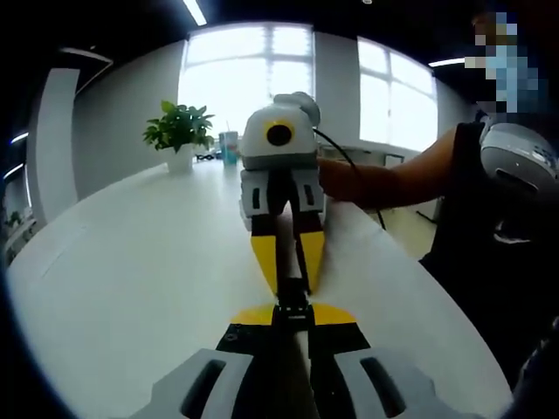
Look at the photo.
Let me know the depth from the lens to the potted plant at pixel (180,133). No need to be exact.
Close to 65 cm.
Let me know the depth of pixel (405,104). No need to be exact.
Close to 200 cm.
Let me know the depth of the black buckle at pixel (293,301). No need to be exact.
Close to 13 cm.
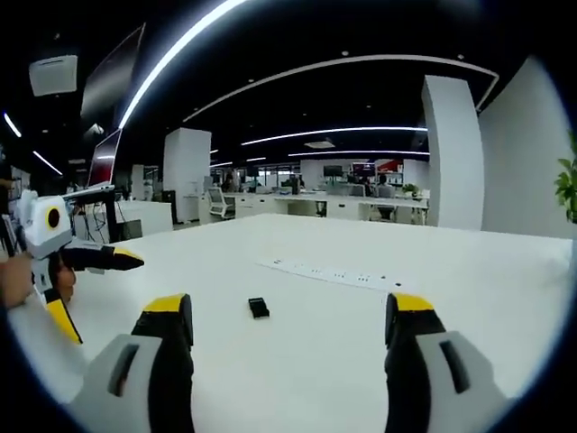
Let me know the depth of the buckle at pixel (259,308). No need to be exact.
Close to 22 cm.
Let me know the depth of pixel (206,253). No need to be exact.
Close to 43 cm.
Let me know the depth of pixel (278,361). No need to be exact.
Close to 14 cm.
